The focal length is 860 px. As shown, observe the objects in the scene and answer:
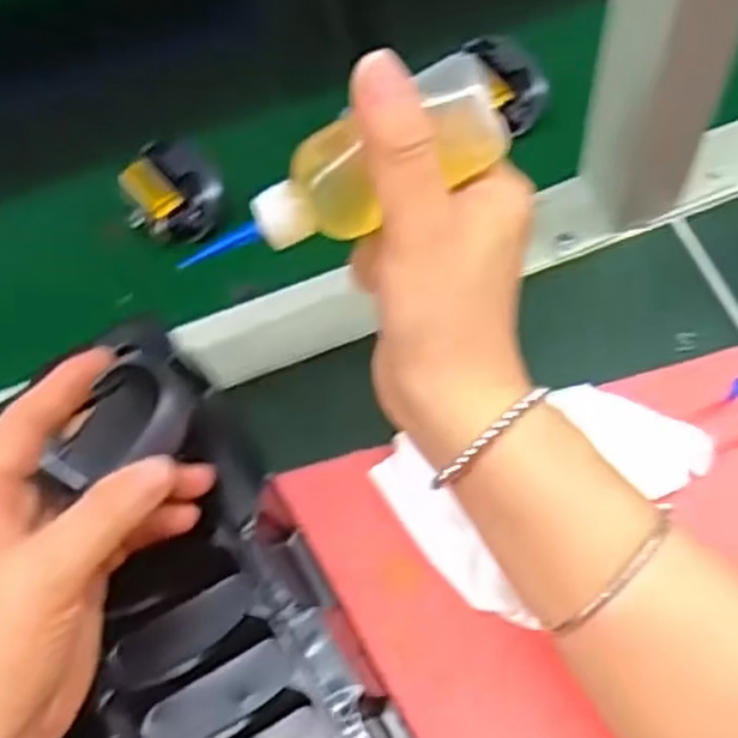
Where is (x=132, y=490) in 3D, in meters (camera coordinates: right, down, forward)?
(-0.080, 0.042, 0.294)

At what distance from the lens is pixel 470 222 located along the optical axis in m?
0.29

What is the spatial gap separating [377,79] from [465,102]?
0.03 m

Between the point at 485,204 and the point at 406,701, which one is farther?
the point at 406,701

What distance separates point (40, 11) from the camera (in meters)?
0.77

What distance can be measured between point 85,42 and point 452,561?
654mm

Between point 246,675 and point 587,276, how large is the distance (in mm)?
248

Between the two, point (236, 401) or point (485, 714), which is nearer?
point (485, 714)

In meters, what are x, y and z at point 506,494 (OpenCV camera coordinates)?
(0.046, 0.042, 0.283)

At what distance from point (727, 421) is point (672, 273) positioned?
3.24 inches

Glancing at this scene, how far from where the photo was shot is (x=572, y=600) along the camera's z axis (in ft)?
0.92

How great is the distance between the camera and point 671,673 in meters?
0.26

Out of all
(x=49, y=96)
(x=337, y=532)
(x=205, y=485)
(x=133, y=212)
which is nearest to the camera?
(x=205, y=485)

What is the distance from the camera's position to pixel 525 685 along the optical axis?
0.33 meters

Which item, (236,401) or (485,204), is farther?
(236,401)

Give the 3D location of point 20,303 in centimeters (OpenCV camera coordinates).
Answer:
(-22.2, -4.0, 56.9)

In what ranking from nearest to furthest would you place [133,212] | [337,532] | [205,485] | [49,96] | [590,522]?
[590,522], [205,485], [337,532], [133,212], [49,96]

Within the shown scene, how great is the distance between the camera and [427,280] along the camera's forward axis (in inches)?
11.07

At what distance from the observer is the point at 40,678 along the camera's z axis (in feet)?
0.88

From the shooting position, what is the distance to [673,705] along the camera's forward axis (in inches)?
10.20

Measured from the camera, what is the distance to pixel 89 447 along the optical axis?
12.76 inches

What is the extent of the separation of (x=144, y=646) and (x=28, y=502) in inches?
3.81

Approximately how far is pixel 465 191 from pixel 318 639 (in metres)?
0.16
